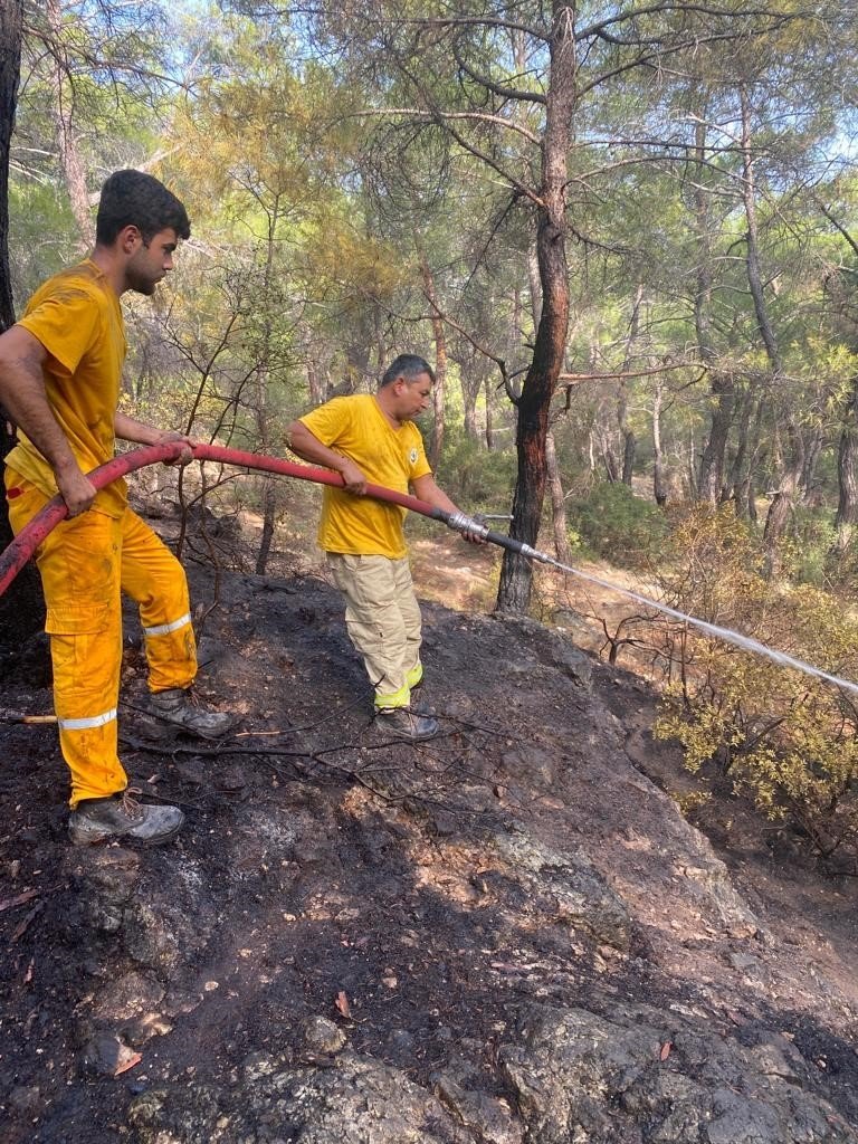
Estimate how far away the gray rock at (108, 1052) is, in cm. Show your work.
Opposite edges: (82, 1054), (141, 1055)
Actual span ≈ 14.9 cm
Span in pixels = √((141 − 82)² + (1055 − 1054)²) = 59 px
Focal length ≈ 640 px
Distance from the camera = focal length × actual span ÷ span in pixels = 640 × 14.9 ÷ 59 = 161.6 cm
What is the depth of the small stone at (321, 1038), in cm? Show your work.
Opposite edges: (302, 1039), (346, 1039)
Actual span ≈ 11.7 cm
Span in pixels = 346 − 302 = 44 px
Distance from the camera = focal length × actual span ÷ span in pixels = 640 × 11.7 ÷ 44 = 170.2 cm
